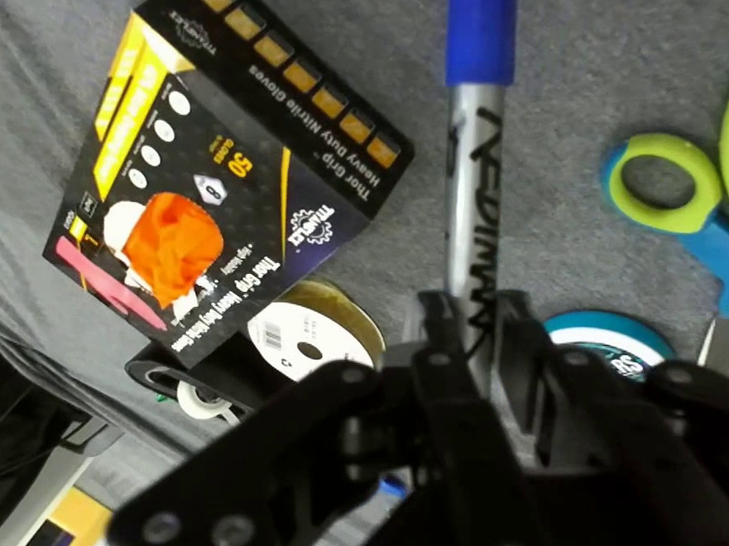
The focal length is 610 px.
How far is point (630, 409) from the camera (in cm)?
10.3
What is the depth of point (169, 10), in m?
0.259
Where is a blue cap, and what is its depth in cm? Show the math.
Pixel: (481, 30)
Edges: (448, 26), (515, 29)
Apparent size = √((515 - 448)² + (29 - 26)²) = 67 px
True size ≈ 1.6 cm
Distance = focal length · true size / apparent size = 610 · 1.6 / 67 = 14.6 cm
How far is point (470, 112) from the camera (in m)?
0.146
